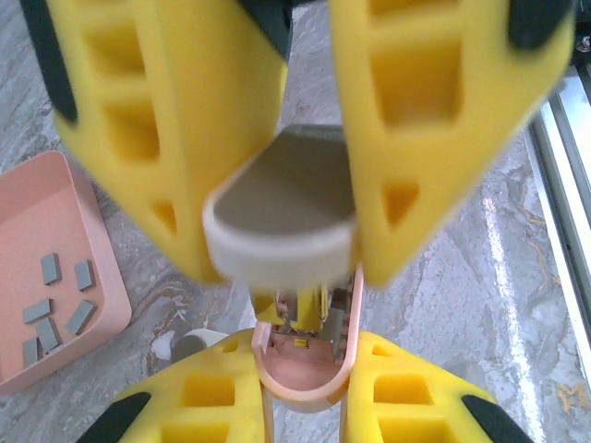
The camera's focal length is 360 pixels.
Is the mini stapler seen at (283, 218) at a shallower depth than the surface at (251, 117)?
yes
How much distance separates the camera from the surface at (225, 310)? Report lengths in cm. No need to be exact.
approximately 28 cm
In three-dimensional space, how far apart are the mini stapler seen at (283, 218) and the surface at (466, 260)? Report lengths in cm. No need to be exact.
approximately 25 cm
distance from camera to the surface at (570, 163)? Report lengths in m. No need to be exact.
approximately 0.28 m
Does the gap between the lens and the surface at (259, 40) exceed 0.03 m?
yes
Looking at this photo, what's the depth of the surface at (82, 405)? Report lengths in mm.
approximately 273 mm
